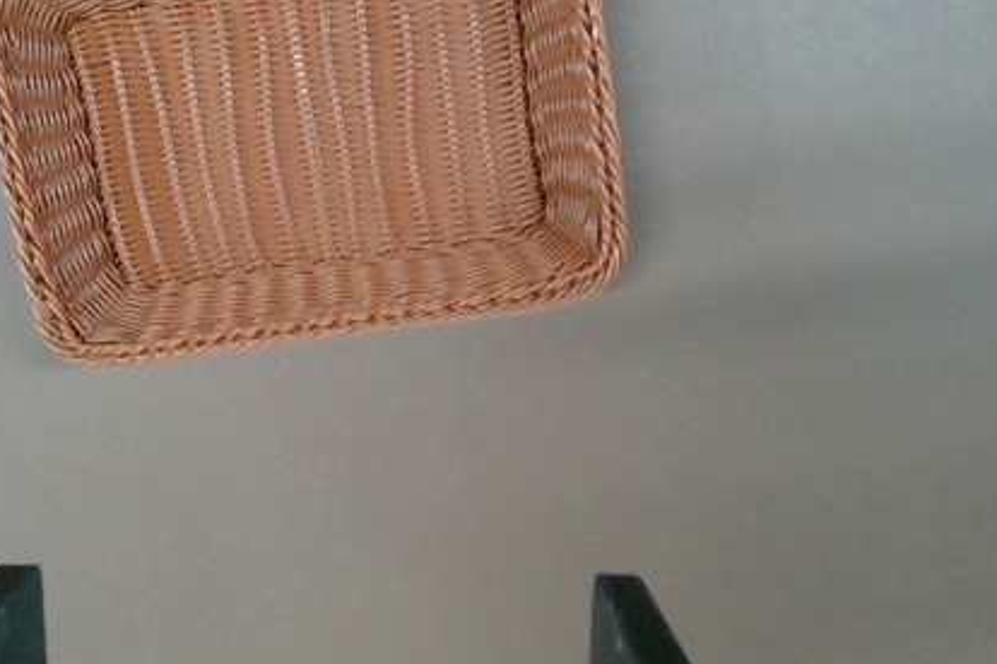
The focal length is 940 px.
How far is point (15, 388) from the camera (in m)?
0.609
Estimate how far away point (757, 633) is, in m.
0.627
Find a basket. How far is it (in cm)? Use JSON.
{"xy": [299, 116], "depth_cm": 57.6}
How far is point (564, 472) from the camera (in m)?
0.612
